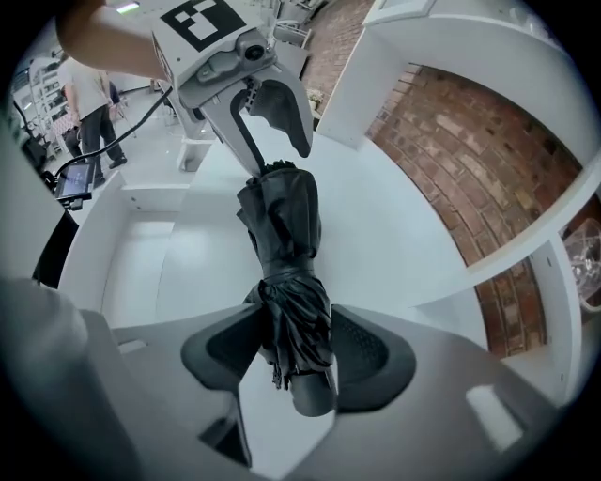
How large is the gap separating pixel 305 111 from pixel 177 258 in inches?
10.87

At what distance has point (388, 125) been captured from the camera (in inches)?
22.20

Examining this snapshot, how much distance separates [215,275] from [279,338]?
0.149 meters

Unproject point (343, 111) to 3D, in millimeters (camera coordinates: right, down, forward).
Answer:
(211, -647, 559)

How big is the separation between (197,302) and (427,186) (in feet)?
2.568

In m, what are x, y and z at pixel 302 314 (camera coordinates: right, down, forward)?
(0.001, 0.057, 0.100)

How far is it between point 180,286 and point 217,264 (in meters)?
0.065

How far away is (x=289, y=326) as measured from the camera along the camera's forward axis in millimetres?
93

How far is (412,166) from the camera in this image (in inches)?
19.54

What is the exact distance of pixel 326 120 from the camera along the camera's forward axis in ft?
1.964

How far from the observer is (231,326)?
6.3cm

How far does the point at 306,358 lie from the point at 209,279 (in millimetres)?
170

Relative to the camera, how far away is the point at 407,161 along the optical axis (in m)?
0.516

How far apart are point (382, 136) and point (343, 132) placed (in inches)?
8.65

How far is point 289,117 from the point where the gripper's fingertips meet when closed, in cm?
20.8

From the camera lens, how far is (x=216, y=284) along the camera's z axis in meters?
0.181

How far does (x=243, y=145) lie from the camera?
126 mm

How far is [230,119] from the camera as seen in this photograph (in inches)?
4.19

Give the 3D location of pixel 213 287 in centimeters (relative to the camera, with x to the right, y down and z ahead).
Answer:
(-12.6, 6.9, 17.8)
